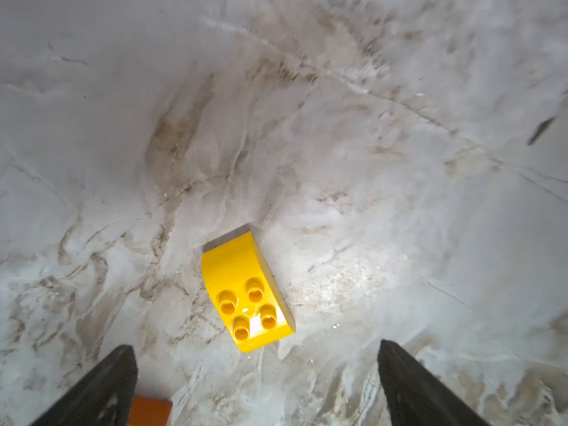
The longest side of the yellow brick at (x=246, y=293) is approximately 5.8 centimeters.
In reality, the yellow brick at (x=246, y=293) is 3.5 centimeters wide.
The yellow brick at (x=246, y=293) appears at a camera distance of 14.2 centimeters.
